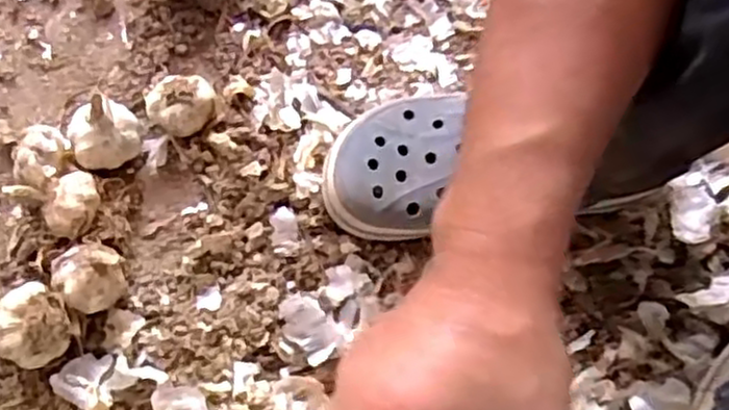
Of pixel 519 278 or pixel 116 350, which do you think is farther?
pixel 116 350

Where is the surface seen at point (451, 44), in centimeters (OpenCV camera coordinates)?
(7.2, -14.1, 67.5)

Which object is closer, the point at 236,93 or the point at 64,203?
the point at 64,203

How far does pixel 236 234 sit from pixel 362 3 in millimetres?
244

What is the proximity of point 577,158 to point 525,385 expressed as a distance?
9.3 centimetres

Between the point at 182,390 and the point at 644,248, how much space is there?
36.4cm

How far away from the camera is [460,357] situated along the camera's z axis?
0.30 meters

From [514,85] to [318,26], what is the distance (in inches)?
13.71

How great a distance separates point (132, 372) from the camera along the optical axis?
52.9 centimetres

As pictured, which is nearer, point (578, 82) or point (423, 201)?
point (578, 82)

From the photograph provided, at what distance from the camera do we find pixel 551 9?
1.105 ft

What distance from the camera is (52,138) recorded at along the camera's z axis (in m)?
0.55

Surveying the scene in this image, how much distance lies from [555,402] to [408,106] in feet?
1.11

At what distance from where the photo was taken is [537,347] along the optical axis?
0.30 meters

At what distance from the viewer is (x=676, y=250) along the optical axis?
63.5cm

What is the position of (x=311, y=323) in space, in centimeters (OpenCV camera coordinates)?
(-4.1, 8.6, 56.1)

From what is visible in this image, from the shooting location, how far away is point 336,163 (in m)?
0.57

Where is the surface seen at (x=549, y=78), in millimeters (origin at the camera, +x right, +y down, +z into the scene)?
(74, -53, 330)

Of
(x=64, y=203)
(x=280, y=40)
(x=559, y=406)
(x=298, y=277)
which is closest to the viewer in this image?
(x=559, y=406)

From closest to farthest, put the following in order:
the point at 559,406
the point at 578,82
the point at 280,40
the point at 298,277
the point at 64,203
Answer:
1. the point at 559,406
2. the point at 578,82
3. the point at 64,203
4. the point at 298,277
5. the point at 280,40

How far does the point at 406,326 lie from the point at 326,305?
262 millimetres

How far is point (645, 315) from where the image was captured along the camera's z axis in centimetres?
61.7

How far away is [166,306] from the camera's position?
0.56 meters
